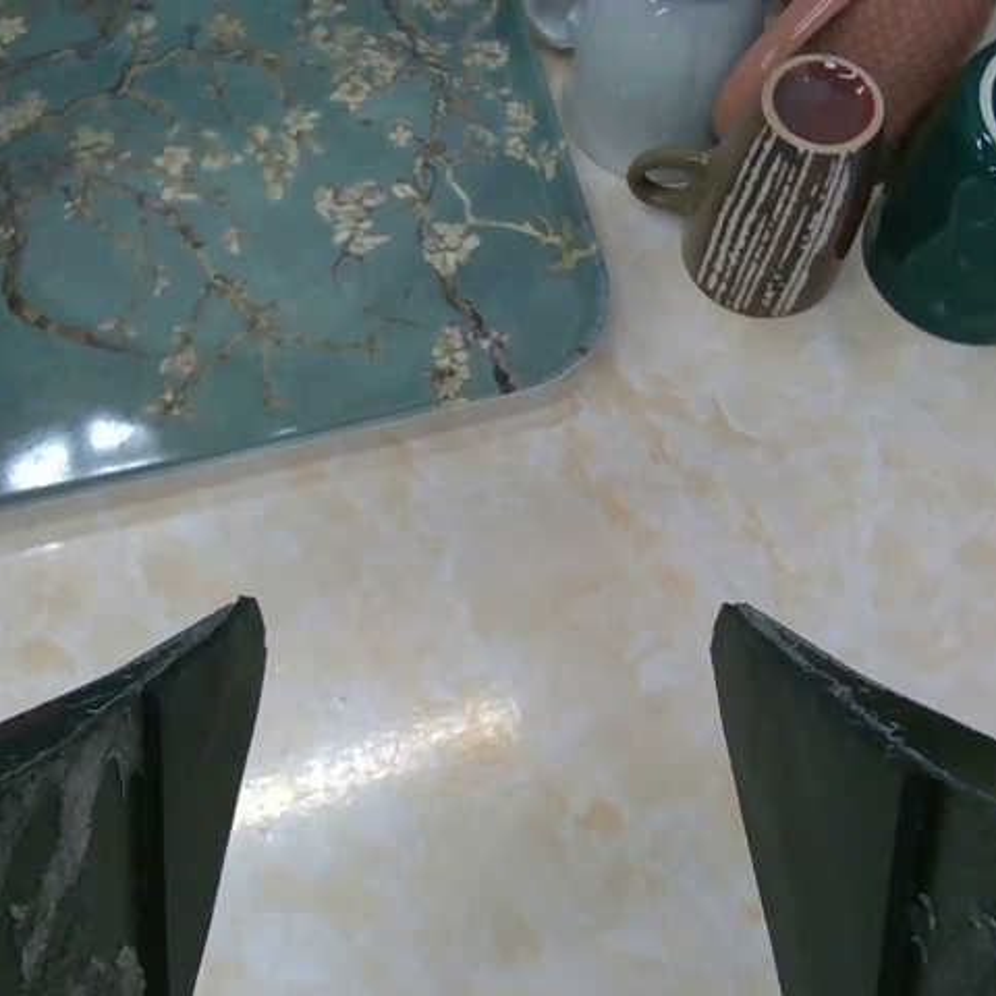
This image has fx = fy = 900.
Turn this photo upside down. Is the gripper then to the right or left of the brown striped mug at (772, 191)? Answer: right
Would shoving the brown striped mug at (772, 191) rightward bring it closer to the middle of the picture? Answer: no
